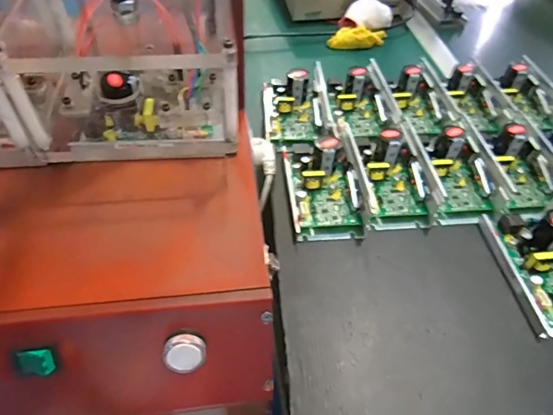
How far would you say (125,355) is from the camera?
0.30 meters

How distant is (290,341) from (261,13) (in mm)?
889

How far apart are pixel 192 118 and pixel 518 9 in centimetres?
116.0

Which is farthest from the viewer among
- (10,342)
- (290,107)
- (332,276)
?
(290,107)

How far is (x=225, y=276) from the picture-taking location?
11.80 inches

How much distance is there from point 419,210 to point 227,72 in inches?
10.39

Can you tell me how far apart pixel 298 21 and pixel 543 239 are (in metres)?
0.69

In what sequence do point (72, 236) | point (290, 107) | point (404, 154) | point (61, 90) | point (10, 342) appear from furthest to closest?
point (290, 107)
point (404, 154)
point (61, 90)
point (72, 236)
point (10, 342)

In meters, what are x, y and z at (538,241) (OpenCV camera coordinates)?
(0.257, 0.033, 0.400)

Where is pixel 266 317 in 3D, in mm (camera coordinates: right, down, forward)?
(-7, 79, 292)

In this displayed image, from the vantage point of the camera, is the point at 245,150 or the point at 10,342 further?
the point at 245,150

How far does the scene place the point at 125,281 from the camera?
287 millimetres

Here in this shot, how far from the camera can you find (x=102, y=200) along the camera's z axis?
1.099 ft

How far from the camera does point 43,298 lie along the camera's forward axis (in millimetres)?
279

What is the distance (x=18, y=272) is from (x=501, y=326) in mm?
402

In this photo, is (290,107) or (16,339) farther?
(290,107)

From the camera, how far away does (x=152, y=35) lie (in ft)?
1.39

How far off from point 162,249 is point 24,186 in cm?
13.4

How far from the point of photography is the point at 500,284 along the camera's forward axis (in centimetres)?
39.3

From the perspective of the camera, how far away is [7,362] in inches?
10.83

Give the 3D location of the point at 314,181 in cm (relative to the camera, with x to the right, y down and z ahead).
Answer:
(4.1, -2.8, 44.2)

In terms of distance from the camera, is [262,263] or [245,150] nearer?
[262,263]

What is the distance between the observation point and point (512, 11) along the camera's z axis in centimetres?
112.9
